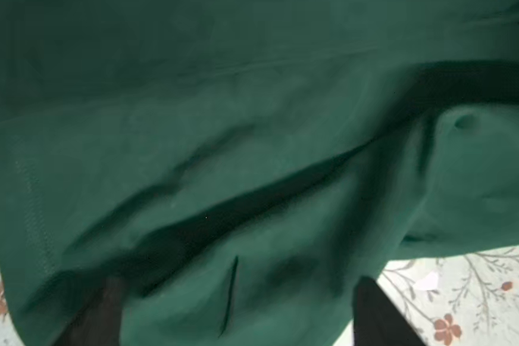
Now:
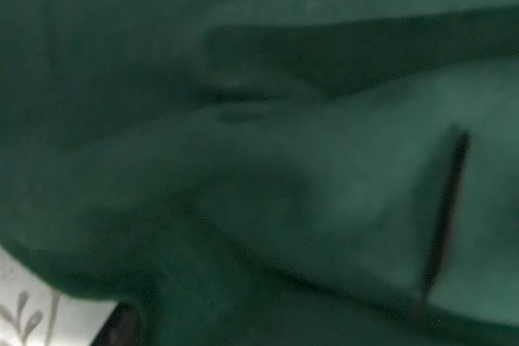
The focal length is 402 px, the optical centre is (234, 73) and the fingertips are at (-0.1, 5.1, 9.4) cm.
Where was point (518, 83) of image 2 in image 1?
[255, 233]
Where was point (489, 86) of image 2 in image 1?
[245, 238]
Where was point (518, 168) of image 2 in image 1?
[257, 266]
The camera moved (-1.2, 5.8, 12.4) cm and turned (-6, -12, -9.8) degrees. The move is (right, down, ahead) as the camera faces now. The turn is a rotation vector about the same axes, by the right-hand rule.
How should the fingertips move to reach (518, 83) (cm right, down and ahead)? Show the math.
Same point in image 1: (255, 233)
Lens distortion: small
With the camera's turn undone = (255, 233) rotated by (6, 12, 9.8) degrees = (315, 198)
Shift in x = 315 - 518 = -203 px
Pixels from centre = 315 - 234 = 81 px
Depth = (focal length · move right - pixels from centre · move ahead) / shift = (402 · (-1.2) - 81 · 12.4) / (-203) = (-482.4 - 1004.4) / (-203) = -1486.8 / (-203) = 7.3 cm
Right of the camera = (x - centre x) · depth / focal length = (518 - 234) · 7.3 / 402 = 5.2 cm
Down from the camera = (y - centre y) · depth / focal length = (83 - 73) · 7.3 / 402 = 0.2 cm
From the fingertips = (right, down, depth) - fingertips = (5.2, 0.2, 7.3) - (-0.1, 5.1, 9.4) = (5.3, -4.9, -2.1) cm
Would closing now pinch that exact spot? no
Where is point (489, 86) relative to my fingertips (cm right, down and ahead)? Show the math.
Same point in image 1: (245, 238)
Lens distortion: small
With the camera's turn undone = (245, 238) rotated by (6, 12, 9.8) degrees = (304, 200)
Shift in x = 304 - 489 = -185 px
Pixels from centre = 304 - 234 = 70 px
Depth = (focal length · move right - pixels from centre · move ahead) / shift = (402 · (-1.2) - 70 · 12.4) / (-185) = (-482.4 - 868) / (-185) = -1350.4 / (-185) = 7.3 cm
Right of the camera = (x - centre x) · depth / focal length = (489 - 234) · 7.3 / 402 = 4.6 cm
Down from the camera = (y - centre y) · depth / focal length = (86 - 73) · 7.3 / 402 = 0.2 cm
From the fingertips = (right, down, depth) - fingertips = (4.6, 0.2, 7.3) - (-0.1, 5.1, 9.4) = (4.7, -4.9, -2.1) cm
Would closing now pinch that exact spot? no
